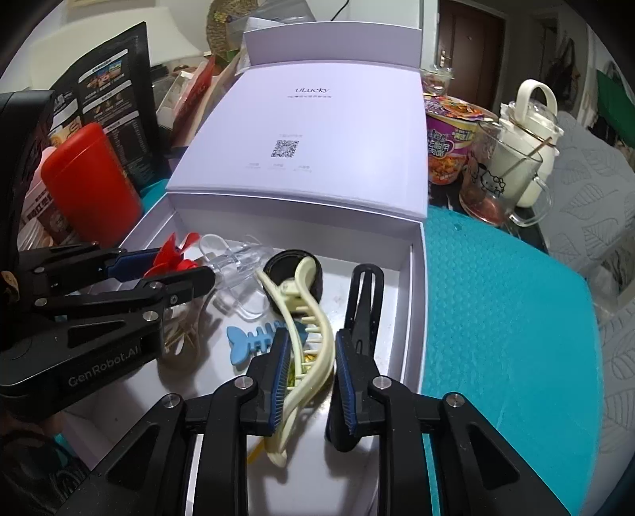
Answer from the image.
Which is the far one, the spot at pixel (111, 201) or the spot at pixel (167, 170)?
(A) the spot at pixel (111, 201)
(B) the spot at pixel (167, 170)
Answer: B
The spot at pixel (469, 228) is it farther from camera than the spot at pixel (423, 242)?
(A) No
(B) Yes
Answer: B
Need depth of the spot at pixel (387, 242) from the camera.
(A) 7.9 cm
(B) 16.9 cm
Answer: B
